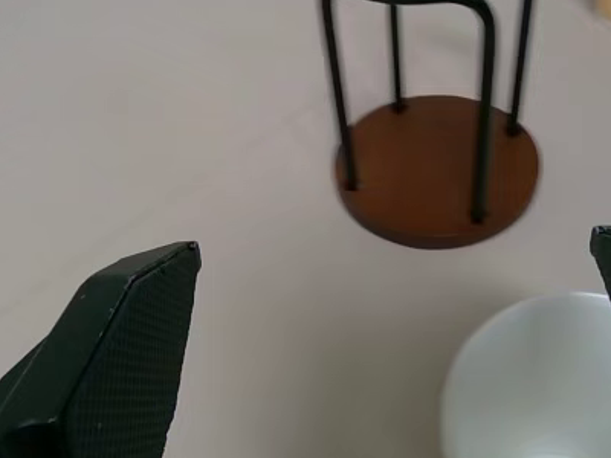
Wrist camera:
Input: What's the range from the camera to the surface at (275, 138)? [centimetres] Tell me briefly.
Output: Maybe 34.2 centimetres.
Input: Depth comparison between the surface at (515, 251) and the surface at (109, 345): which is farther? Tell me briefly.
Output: The surface at (515, 251) is deeper.
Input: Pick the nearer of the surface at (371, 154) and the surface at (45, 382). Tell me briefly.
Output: Going with the surface at (45, 382).
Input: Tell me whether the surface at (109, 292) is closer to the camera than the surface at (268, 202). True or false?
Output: True
